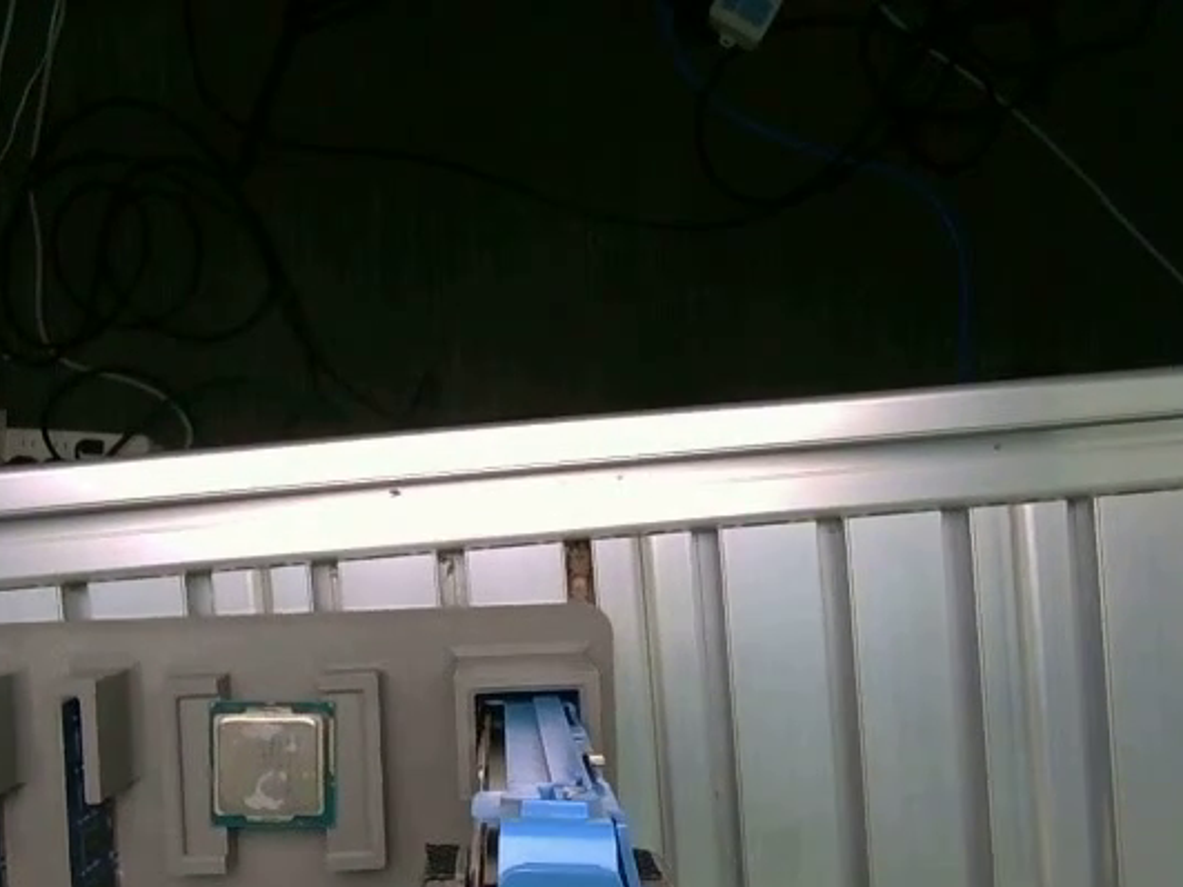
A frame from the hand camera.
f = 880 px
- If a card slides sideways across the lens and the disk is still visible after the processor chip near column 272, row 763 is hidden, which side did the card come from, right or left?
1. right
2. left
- 2.
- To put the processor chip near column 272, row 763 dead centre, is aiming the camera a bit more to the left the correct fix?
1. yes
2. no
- 1.
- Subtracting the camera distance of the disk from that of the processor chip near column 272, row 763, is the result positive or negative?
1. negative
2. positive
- 2.
